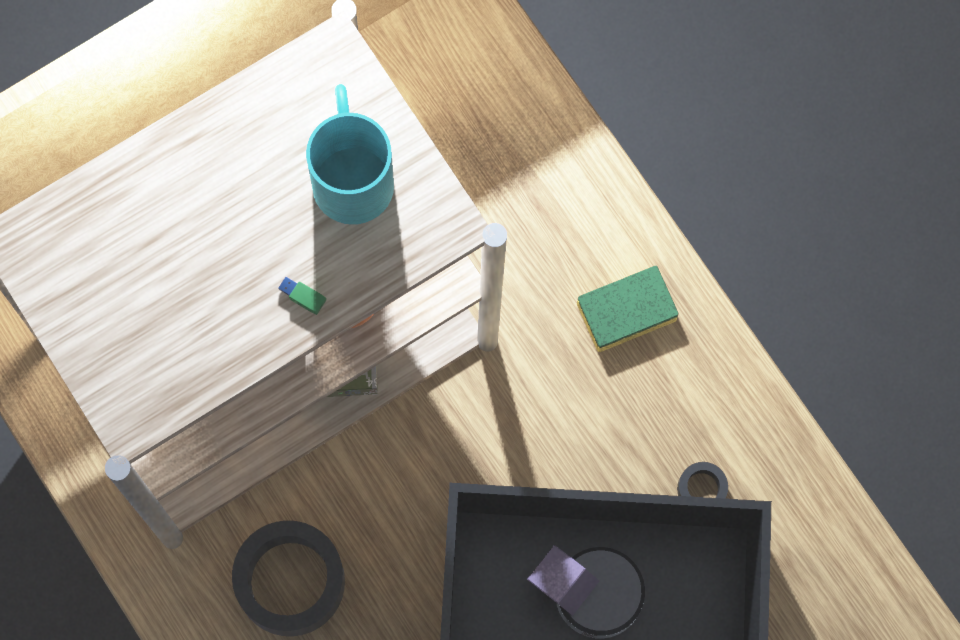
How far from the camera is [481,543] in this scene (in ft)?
7.389

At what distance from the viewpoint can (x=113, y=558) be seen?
224.7cm

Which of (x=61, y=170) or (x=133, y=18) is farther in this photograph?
(x=61, y=170)

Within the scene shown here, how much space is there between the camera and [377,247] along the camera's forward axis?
1927 mm

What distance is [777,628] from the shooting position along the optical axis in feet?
7.345

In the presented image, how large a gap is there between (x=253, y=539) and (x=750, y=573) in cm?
47.6

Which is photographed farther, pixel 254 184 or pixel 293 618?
pixel 293 618

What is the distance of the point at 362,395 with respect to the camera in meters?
2.276

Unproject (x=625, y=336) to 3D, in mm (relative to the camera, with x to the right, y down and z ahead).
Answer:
(144, 16, 2281)

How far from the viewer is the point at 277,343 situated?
190.6cm

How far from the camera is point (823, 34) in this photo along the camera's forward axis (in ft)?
10.446

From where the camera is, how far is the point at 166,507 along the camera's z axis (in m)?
2.246

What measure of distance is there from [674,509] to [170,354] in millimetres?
536

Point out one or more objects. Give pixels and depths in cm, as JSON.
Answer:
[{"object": "mug", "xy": [350, 165], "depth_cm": 194.0}, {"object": "sponge", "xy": [627, 308], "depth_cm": 228.7}]

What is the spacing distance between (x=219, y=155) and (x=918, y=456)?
4.572 ft

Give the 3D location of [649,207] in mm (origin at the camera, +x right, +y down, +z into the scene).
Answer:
(172, -114, 2340)

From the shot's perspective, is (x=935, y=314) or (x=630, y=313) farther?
(x=935, y=314)

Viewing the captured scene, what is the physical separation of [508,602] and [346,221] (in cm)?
49.5
